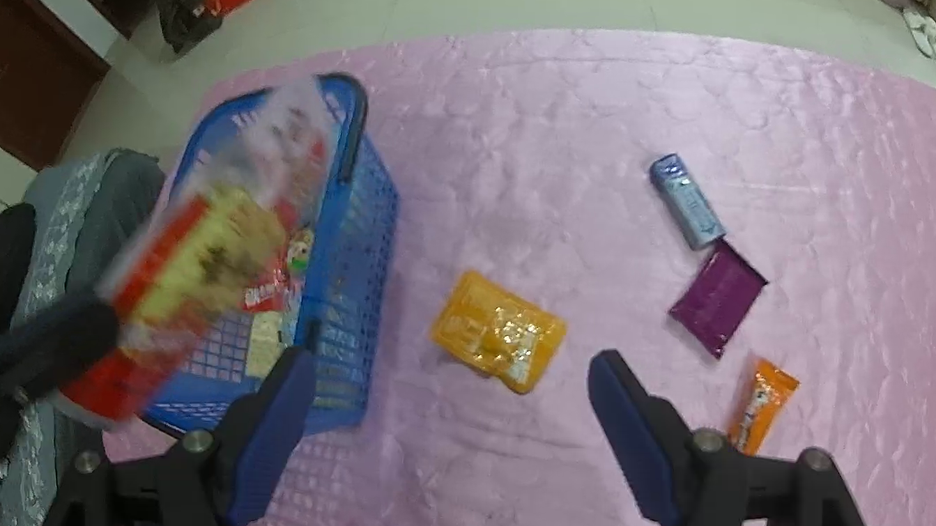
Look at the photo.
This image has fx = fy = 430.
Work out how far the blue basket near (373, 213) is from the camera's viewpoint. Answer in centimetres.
The camera is 28.9 centimetres from the blue basket near (373, 213).
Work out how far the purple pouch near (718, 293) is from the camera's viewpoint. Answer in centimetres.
The camera is 24.9 centimetres from the purple pouch near (718, 293).
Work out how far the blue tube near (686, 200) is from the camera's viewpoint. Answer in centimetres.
The camera is 26.9 centimetres from the blue tube near (686, 200).
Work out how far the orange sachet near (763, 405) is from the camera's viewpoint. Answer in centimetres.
The camera is 20.4 centimetres from the orange sachet near (763, 405).
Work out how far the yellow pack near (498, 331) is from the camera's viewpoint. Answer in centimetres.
The camera is 28.7 centimetres from the yellow pack near (498, 331).
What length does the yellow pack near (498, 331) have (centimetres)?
It measures roughly 8.3 centimetres.
